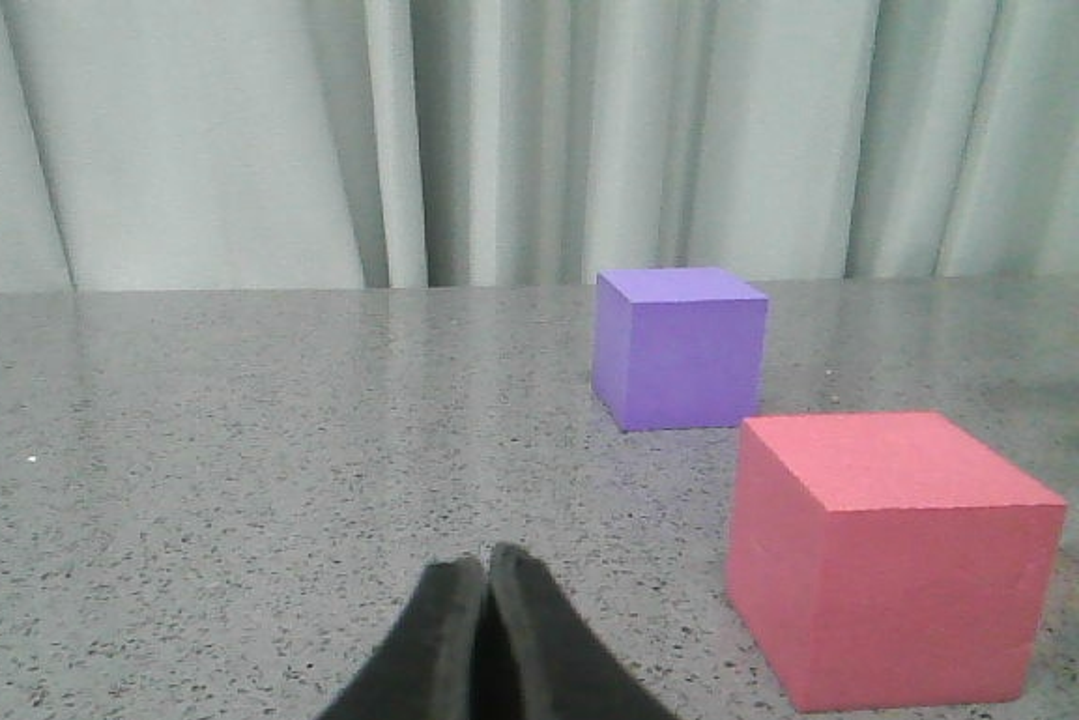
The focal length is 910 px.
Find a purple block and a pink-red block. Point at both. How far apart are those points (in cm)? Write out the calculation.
Purple block: at (677, 341), depth ~ 39.6 cm
Pink-red block: at (894, 547), depth ~ 22.2 cm
Difference in the image plane ~ 6.4 cm
Depth difference = 39.6 - 22.2 = 17.4 cm
Total distance = sqrt(difference in the image plane**2 + depth difference**2) = sqrt(6.4**2 + 17.4**2) = 18.5 cm
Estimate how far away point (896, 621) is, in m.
0.229
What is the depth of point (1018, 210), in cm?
68.4
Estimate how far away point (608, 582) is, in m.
0.294
